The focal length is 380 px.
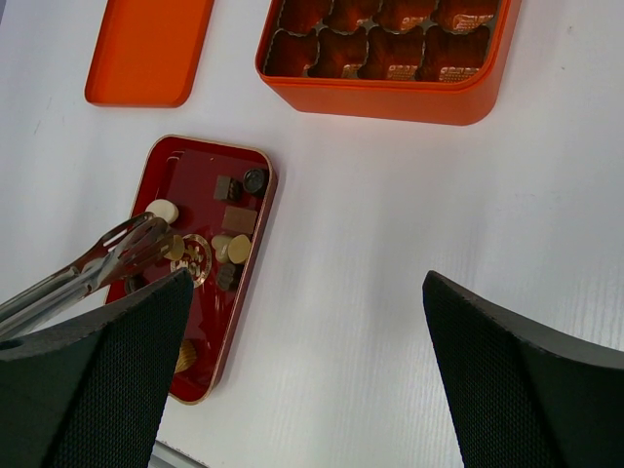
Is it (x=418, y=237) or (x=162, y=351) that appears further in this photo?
(x=418, y=237)

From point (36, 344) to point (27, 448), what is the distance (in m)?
0.019

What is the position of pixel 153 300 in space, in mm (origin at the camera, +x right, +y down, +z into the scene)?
(-48, 20, 114)

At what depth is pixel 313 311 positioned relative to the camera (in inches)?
12.48

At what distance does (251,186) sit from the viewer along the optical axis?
1.137 feet

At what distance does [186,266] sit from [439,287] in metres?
0.302

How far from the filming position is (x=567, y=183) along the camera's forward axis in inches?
9.80

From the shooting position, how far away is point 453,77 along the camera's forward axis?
287mm

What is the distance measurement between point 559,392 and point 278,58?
0.313 meters

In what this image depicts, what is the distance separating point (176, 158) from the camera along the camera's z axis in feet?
1.353

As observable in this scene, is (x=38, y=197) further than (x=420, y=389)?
Yes

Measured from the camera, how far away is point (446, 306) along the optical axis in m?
0.127

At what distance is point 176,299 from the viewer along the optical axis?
13.3 cm

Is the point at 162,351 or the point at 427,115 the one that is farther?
the point at 427,115

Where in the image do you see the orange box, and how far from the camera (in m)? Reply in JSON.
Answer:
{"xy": [390, 97], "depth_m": 0.271}

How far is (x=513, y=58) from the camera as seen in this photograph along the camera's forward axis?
276 millimetres

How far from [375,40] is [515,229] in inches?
6.70

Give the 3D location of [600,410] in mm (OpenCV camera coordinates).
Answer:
(45, 28, 59)
